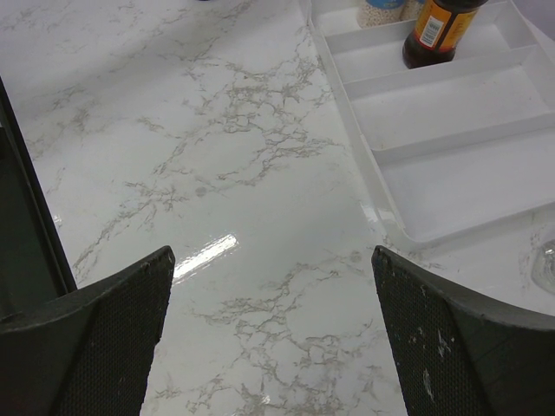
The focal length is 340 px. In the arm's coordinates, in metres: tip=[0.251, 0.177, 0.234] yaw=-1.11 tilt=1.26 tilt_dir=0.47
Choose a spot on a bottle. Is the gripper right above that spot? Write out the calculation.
Bottle: at (444, 21)
Where the gripper would land: (275, 310)
Gap right in the picture ≈ 0.192 m
Gap up in the picture ≈ 0.301 m
Picture right, in the arm's axes = (cos(yaw), sin(yaw)) = (cos(-1.11), sin(-1.11)) = (0.445, -0.896)
Picture up, in the arm's axes = (-sin(yaw), cos(yaw)) = (0.896, 0.445)
Move = gap right * picture right + gap up * picture up = 0.192 * (0.445, -0.896) + 0.301 * (0.896, 0.445) = (0.355, -0.038) m
Goal = tip + move = (0.251, 0.177) + (0.355, -0.038) = (0.606, 0.139) m
Length of the move = sqrt(0.355^2 + (-0.038)^2) = 0.357 m
Lined up (within 0.02 m)? 0.357 >= 0.02, so no
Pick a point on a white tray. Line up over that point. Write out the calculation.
White tray: at (453, 138)
Where the gripper would land: (275, 310)
Gap right in the picture ≈ 0.209 m
Gap up in the picture ≈ 0.188 m
Picture right, in the arm's axes = (cos(yaw), sin(yaw)) = (cos(-1.11), sin(-1.11)) = (0.445, -0.896)
Picture up, in the arm's axes = (-sin(yaw), cos(yaw)) = (0.896, 0.445)
Move = gap right * picture right + gap up * picture up = 0.209 * (0.445, -0.896) + 0.188 * (0.896, 0.445) = (0.261, -0.104) m
Goal = tip + move = (0.251, 0.177) + (0.261, -0.104) = (0.512, 0.073) m
Length of the move = sqrt(0.261^2 + (-0.104)^2) = 0.281 m
Lined up already (within 0.02 m)? 0.281 >= 0.02, so no
